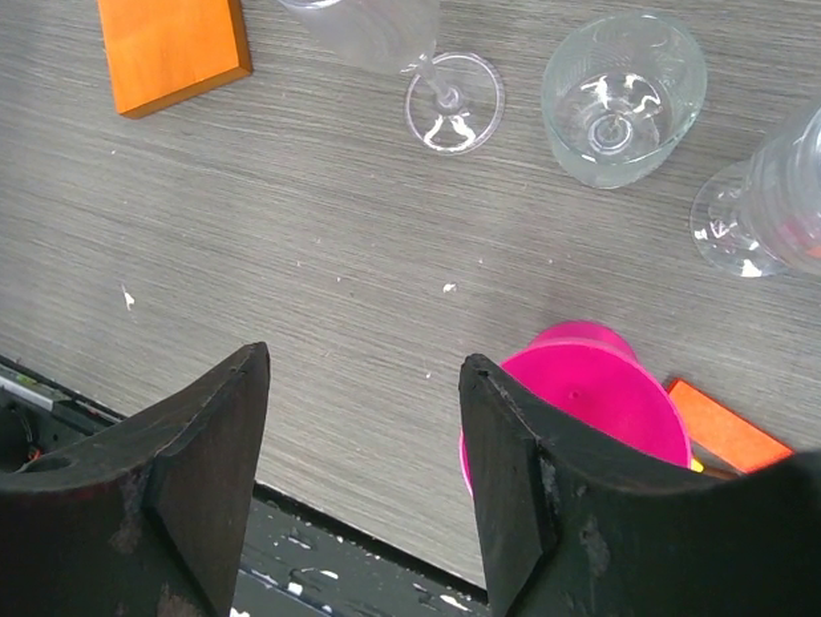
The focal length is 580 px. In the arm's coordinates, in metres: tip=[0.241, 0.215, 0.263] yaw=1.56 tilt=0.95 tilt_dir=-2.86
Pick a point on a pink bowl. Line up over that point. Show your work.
Pink bowl: pixel (578, 370)
Where the gripper would land: (506, 331)
Offset right in the picture: about 0.051 m
Offset up in the picture: about -0.008 m
Picture right, in the arm's axes = (cos(yaw), sin(yaw)) = (cos(1.56), sin(1.56)) = (0.011, 1.000)
Picture up, in the arm's axes = (-sin(yaw), cos(yaw)) = (-1.000, 0.011)
Move = offset right * picture right + offset up * picture up = 0.051 * (0.011, 1.000) + (-0.008) * (-1.000, 0.011) = (0.009, 0.051) m
New position = tip + move = (0.241, 0.215) + (0.009, 0.051) = (0.250, 0.266) m
Distance to move = sqrt(0.009^2 + 0.051^2) = 0.052 m
Lined up to begin with (within 0.02 m)? 0.052 >= 0.02, so no
